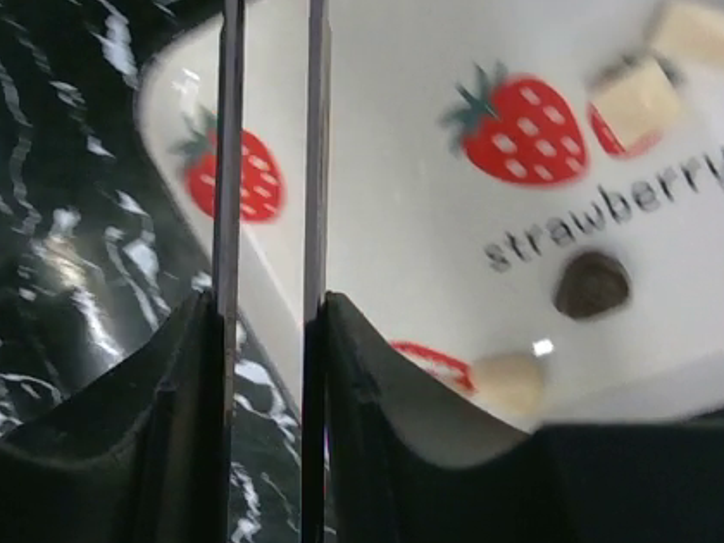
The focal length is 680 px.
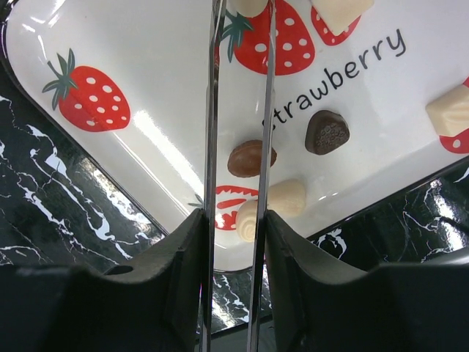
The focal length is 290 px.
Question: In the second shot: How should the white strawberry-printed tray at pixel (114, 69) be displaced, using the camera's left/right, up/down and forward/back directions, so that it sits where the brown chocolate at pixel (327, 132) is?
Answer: right by 15.0 cm, down by 4.5 cm, back by 0.1 cm

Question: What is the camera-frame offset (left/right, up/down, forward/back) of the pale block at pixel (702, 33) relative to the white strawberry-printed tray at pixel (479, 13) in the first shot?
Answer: right by 8.0 cm, down by 1.5 cm, back by 2.6 cm

